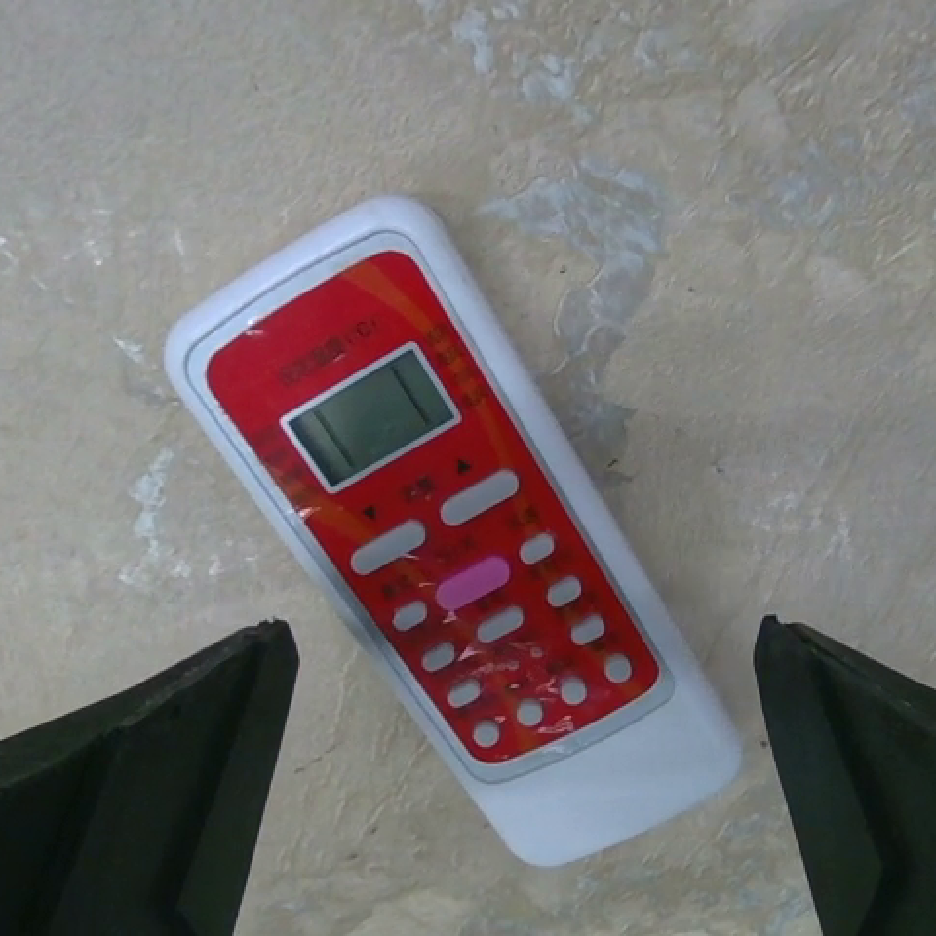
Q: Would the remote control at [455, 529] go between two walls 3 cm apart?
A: no
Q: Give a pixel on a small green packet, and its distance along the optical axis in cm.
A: I'd need a view that shows the small green packet, and this one doesn't.
